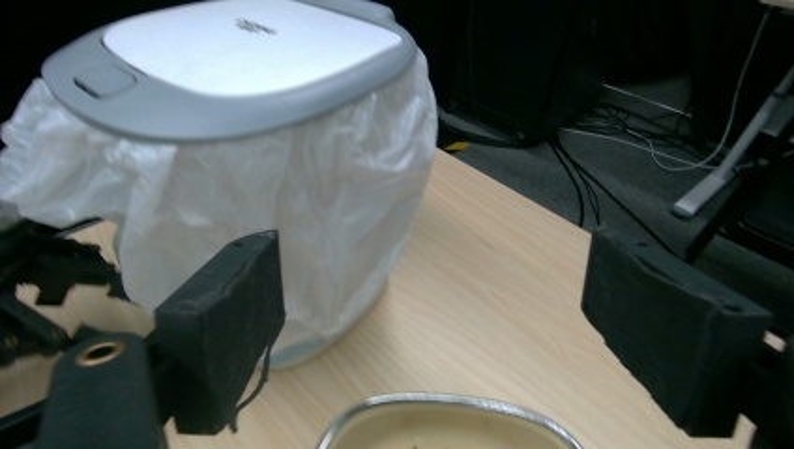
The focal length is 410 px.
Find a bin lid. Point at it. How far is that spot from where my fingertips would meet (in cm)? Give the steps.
Where the fingertips would meet: at (428, 247), depth ≈ 11.2 cm
Bin lid: at (221, 70), depth ≈ 21.9 cm
Ahead = object depth - fingertip depth = 21.9 - 11.2 = 10.7 cm
Right of the fingertips ≈ -10.3 cm
Down from the fingertips ≈ -9.0 cm
Straight-line distance = √(ahead² + right² + down²) = √(10.7² + (-10.3)² + (-9.0)²) = 17.4 cm
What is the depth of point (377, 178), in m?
0.250
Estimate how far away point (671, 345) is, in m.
0.070
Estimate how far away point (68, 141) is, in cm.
20.5
